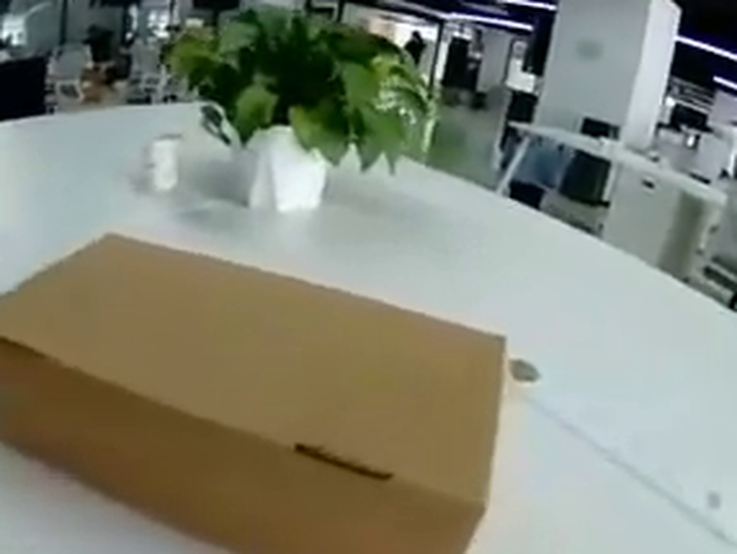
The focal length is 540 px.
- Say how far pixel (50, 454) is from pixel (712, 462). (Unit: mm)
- 514 millimeters
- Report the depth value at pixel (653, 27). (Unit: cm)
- 457.0 centimeters
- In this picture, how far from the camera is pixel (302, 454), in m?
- 0.205 meters
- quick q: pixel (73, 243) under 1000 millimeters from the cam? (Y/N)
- Y
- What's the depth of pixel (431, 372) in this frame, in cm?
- 27.5 centimeters
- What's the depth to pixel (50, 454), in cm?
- 26.5 centimeters
